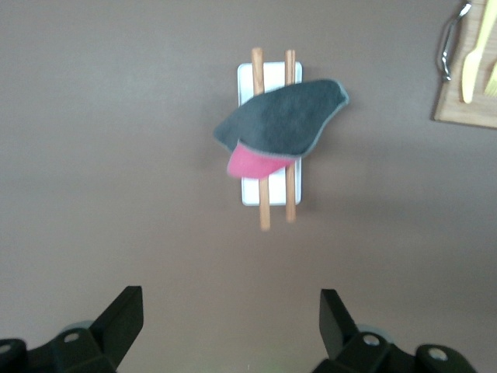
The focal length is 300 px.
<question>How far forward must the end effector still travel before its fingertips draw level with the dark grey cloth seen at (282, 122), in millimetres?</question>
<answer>Around 248 mm forward.</answer>
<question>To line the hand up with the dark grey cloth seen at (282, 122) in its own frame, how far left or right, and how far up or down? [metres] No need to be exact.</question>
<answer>It's 0.05 m right and 0.13 m up in the gripper's frame.</answer>
